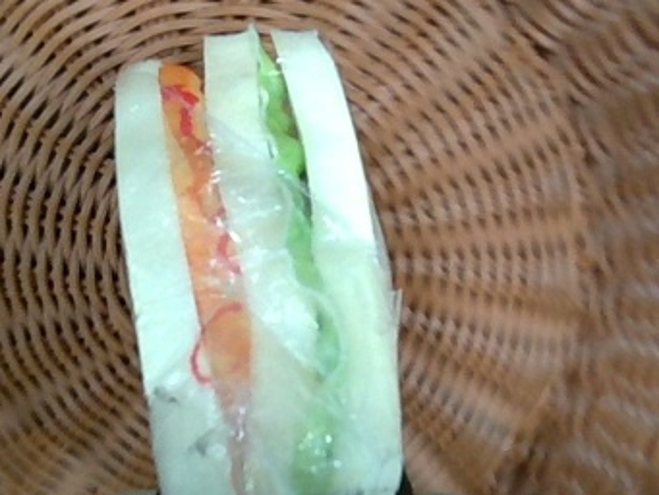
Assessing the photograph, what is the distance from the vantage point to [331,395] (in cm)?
13.0

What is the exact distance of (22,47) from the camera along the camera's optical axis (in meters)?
0.22

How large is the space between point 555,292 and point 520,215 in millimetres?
27

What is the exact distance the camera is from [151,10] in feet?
0.72

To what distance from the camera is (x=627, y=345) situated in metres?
0.22

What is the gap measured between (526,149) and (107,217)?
0.420ft

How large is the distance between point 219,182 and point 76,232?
108 mm

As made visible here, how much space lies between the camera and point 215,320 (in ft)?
0.43

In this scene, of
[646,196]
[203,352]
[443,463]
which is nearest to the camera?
[203,352]

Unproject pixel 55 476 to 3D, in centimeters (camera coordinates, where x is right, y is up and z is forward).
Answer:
(-8.6, -7.2, 23.9)

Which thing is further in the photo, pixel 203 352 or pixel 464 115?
pixel 464 115

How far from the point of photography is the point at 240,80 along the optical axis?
0.14m

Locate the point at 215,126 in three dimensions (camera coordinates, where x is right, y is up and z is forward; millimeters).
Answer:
(-21, 23, 140)

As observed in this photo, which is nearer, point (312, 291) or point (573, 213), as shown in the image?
point (312, 291)

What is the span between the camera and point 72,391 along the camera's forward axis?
0.24 metres

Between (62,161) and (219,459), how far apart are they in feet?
0.43

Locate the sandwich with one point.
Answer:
(257,368)

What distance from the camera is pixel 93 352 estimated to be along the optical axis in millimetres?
234
